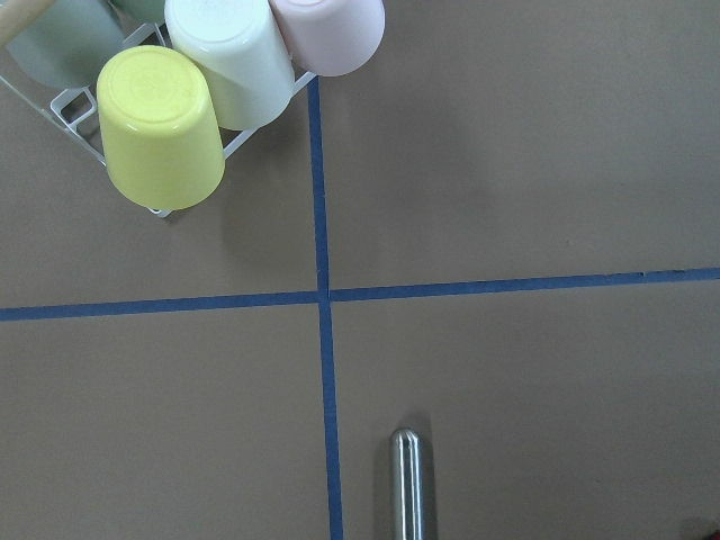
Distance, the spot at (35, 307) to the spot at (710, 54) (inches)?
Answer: roughly 24.2 inches
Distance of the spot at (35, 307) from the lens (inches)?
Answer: Depth: 16.3 inches.
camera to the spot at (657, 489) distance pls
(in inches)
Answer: Close to 16.2 inches.
